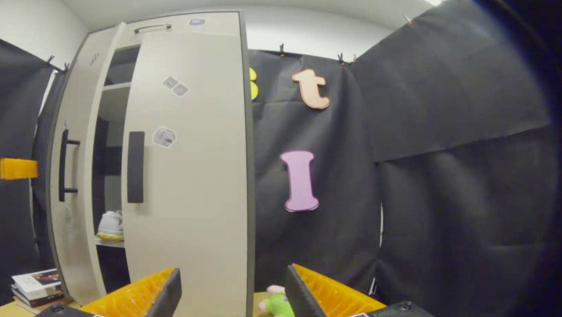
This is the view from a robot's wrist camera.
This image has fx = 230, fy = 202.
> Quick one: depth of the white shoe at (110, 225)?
Approx. 33.9 centimeters
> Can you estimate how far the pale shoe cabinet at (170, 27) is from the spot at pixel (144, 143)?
Approx. 43.4 centimeters
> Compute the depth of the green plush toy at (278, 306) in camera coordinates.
Approx. 56.1 centimeters
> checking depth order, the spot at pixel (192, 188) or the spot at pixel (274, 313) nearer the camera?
The spot at pixel (192, 188)
